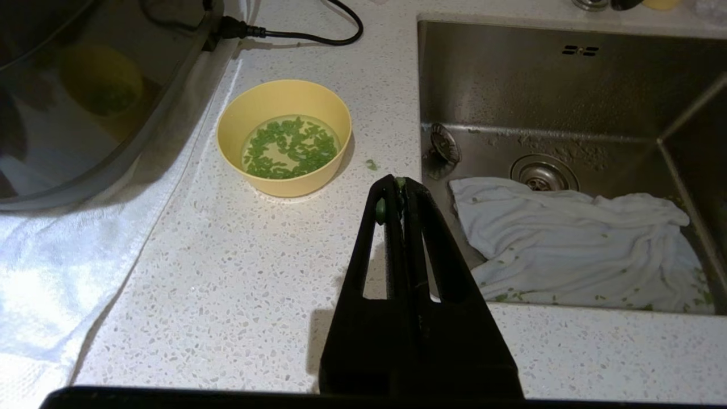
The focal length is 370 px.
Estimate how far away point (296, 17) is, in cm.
45.9
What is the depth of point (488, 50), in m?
0.49
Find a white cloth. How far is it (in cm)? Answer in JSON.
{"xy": [568, 238], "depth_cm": 47.3}
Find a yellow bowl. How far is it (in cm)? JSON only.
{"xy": [284, 136], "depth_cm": 35.8}
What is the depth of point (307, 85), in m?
0.34
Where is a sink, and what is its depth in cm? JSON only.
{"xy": [568, 91], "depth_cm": 52.1}
